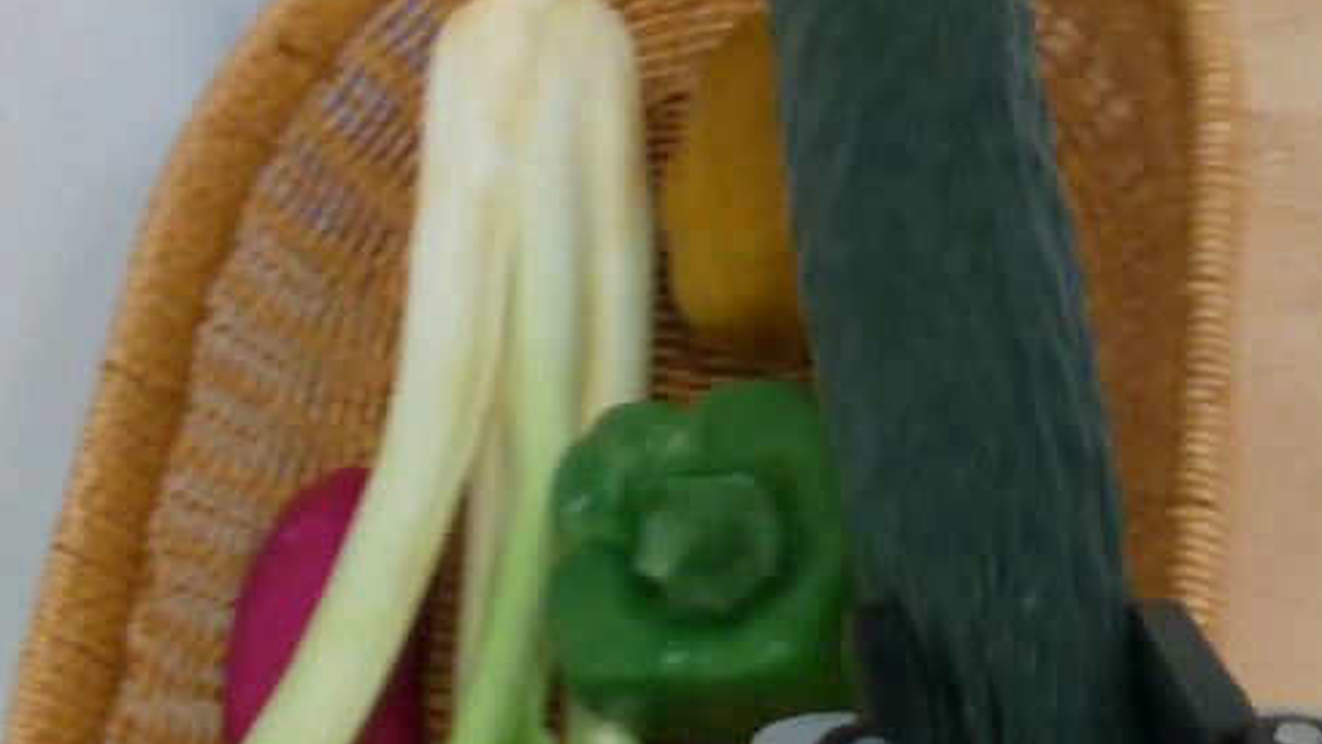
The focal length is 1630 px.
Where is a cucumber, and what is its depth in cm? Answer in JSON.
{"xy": [931, 380], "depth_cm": 19.0}
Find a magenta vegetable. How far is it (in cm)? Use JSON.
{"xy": [277, 599], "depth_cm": 38.0}
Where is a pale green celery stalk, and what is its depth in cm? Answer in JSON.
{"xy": [471, 404], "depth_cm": 38.5}
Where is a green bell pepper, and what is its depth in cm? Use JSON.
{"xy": [704, 553], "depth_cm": 31.1}
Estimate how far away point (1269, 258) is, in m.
0.385
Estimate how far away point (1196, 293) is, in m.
0.305
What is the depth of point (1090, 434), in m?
0.192
